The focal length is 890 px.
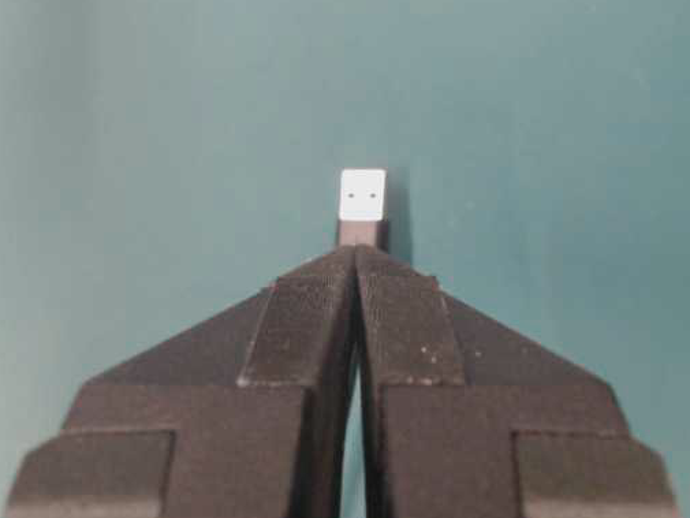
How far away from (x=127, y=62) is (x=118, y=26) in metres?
0.011

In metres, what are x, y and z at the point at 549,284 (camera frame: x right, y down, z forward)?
(0.056, 0.007, 0.240)

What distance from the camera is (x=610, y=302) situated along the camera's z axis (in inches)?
9.40

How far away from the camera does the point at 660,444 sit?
9.23 inches

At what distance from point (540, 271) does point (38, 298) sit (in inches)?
5.49

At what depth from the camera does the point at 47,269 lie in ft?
0.822

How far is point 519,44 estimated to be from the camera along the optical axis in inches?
9.77

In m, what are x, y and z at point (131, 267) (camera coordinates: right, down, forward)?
(-0.059, 0.002, 0.249)

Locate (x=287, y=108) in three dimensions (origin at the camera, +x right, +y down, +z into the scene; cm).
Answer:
(-1.6, -4.2, 25.0)

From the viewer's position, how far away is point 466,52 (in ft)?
0.816

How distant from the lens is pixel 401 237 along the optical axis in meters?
0.245

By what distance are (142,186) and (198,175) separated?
16 mm

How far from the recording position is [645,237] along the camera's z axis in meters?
0.240

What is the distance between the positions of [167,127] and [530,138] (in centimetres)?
10.2

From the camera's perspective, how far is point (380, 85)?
249mm

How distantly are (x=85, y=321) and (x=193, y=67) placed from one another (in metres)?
0.078

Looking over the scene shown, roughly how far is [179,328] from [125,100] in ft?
0.219

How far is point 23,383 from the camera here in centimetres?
24.8
